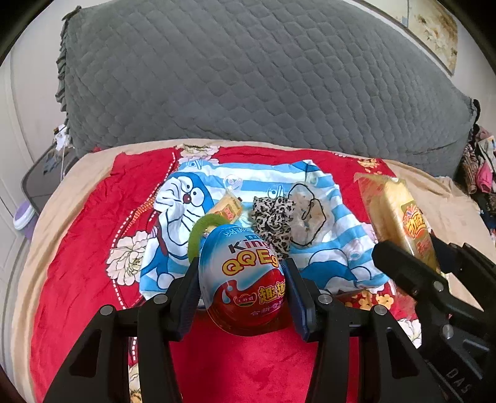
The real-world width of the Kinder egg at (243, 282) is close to 1.8 inches.
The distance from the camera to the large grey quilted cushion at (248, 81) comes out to 17.3 inches.
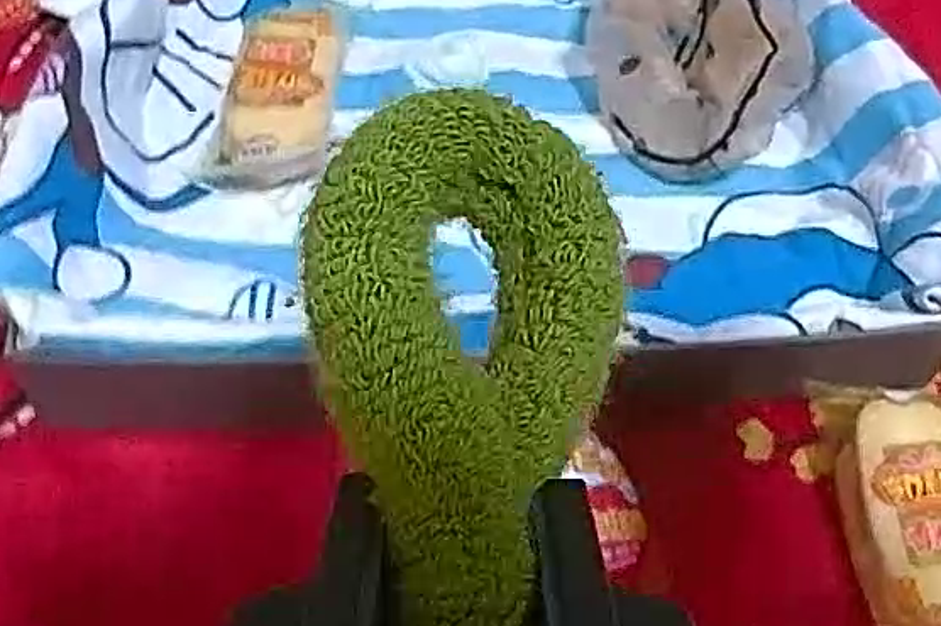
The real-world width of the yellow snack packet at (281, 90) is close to 1.6 inches.
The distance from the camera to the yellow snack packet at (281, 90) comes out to 14.4 inches.
